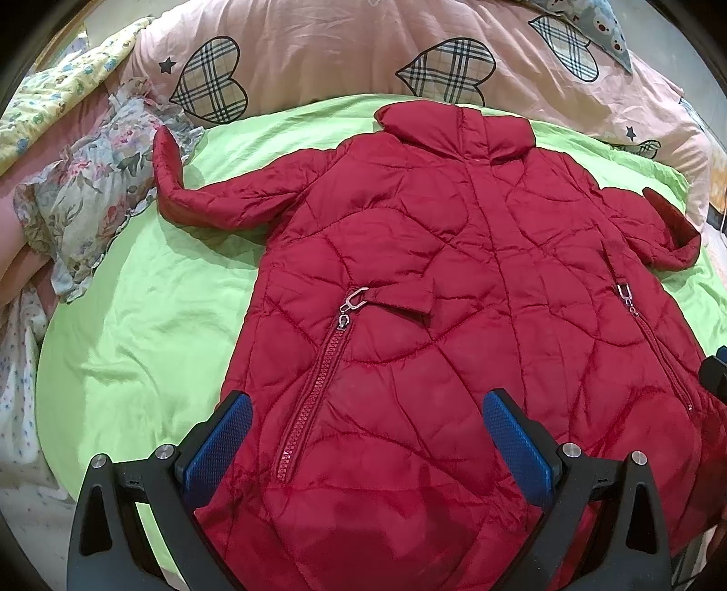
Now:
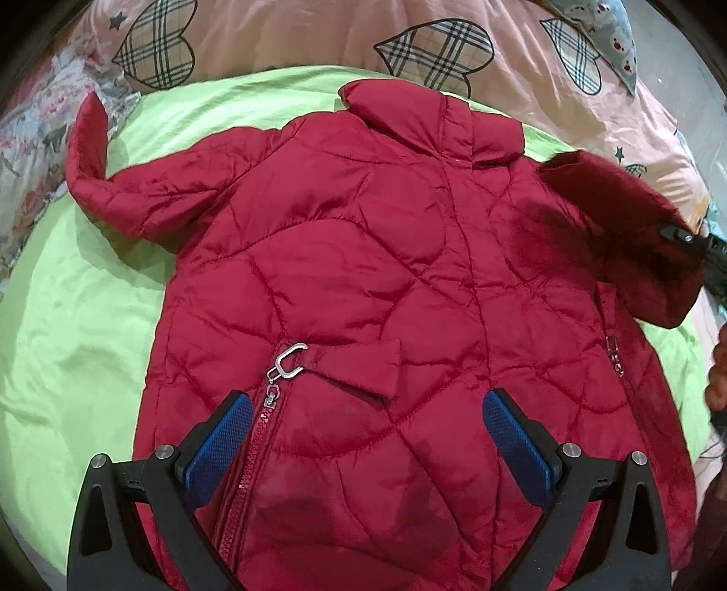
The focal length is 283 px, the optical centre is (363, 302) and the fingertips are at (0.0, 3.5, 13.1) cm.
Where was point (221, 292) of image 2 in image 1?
[306, 257]
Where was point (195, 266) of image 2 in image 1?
[284, 243]
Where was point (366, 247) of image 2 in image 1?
[406, 224]
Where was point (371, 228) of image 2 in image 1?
[410, 212]
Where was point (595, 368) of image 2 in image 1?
[607, 310]
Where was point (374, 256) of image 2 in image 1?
[412, 229]
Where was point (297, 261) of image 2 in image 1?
[358, 235]
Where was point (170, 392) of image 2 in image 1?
[267, 321]
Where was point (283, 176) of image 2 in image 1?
[343, 181]
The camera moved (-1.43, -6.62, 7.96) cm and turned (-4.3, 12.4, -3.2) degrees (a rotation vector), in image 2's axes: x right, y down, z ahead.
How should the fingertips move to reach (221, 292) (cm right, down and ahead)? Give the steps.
Same point in image 1: (306, 257)
Lens distortion: small
With the camera's turn undone = (306, 257) rotated by (4.3, -12.4, 3.2) degrees = (240, 226)
Parallax in y = 226 - 292 = -66 px
Pixels from centre = 226 - 302 = -76 px
Depth = (focal length * move down - pixels from centre * move ahead) / parallax = (283 * (-6.62) - (-76) * 7.96) / (-66) = (-1873.46 - (-604.96)) / (-66) = -1268.5 / (-66) = 19.2 cm
Right of the camera ≈ -10.6 cm
Down from the camera ≈ -0.7 cm
Offset = (right, down, depth) - fingertips = (-10.6, -0.7, 19.2) - (0.0, 3.5, 13.1) = (-10.6, -4.2, 6.1) cm
If I closed now, would that point be between the fingertips? no
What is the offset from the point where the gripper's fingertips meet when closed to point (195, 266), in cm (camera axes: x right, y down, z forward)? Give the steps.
Same point in image 1: (284, 243)
Lens distortion: large, but it mostly cancels out here
With the camera's turn undone = (284, 243) rotated by (4.3, -12.4, 3.2) degrees = (215, 207)
Parallax in y = 207 - 266 = -59 px
Pixels from centre = 207 - 302 = -95 px
Depth = (focal length * move down - pixels from centre * move ahead) / parallax = (283 * (-6.62) - (-95) * 7.96) / (-59) = (-1873.46 - (-756.2)) / (-59) = -1117.26 / (-59) = 18.9 cm
Right of the camera ≈ -12.9 cm
Down from the camera ≈ -2.8 cm
Offset = (right, down, depth) - fingertips = (-12.9, -2.8, 18.9) - (0.0, 3.5, 13.1) = (-12.9, -6.3, 5.8) cm
If I closed now, would that point be between the fingertips? no
